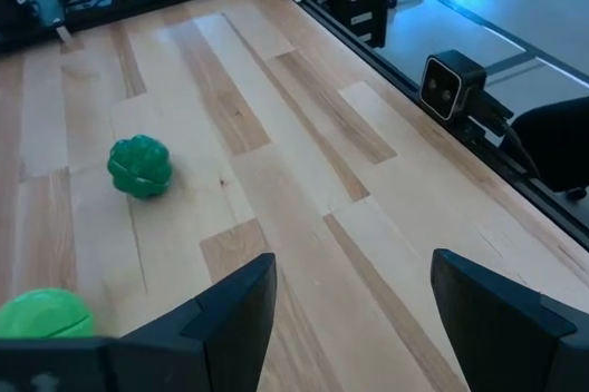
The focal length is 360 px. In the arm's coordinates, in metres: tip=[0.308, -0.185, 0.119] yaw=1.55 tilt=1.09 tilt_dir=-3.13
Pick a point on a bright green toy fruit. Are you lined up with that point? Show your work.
Bright green toy fruit: at (46, 313)
Spot straight below the gripper: (351, 390)
Error right in the image: about -0.169 m
Error up in the image: about 0.030 m
Image right, in the arm's axes = (cos(yaw), sin(yaw)) = (cos(1.55), sin(1.55)) = (0.021, 1.000)
Image up, in the arm's axes = (-sin(yaw), cos(yaw)) = (-1.000, 0.021)
Move = error right * image right + error up * image up = -0.169 * (0.021, 1.000) + 0.030 * (-1.000, 0.021) = (-0.034, -0.168) m
Goal = tip + move = (0.308, -0.185) + (-0.034, -0.168) = (0.274, -0.353) m
Distance to move = sqrt((-0.034)^2 + (-0.168)^2) = 0.171 m
Lined up (within 0.02 m)? 0.171 >= 0.02, so no
